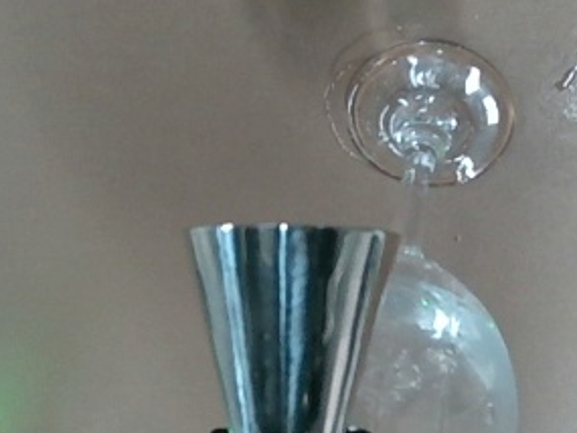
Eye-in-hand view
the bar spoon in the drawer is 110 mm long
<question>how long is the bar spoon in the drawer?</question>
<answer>the bar spoon is 110 mm long.</answer>
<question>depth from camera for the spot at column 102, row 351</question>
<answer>0.488 meters</answer>
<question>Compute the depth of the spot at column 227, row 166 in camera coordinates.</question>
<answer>0.364 meters</answer>
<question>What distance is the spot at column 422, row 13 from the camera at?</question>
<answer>0.289 meters</answer>
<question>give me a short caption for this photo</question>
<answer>a shiny metal jigger in front of a clear stemmed glass lying on a brown surface.</answer>
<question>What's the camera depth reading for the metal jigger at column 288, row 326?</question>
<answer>0.132 meters</answer>
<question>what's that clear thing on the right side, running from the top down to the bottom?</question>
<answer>it's a clear stemmed glass, like a wine glass.</answer>
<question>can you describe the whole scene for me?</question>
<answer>a shiny, tapered metal cup sticks up from the bottom of the frame, over a plain brownish surface. behind it to the right is a clear stemmed glass with its round base toward the top. there's a bit of another clear, shiny thing at the right edge and a faint green blur in the lower left.</answer>
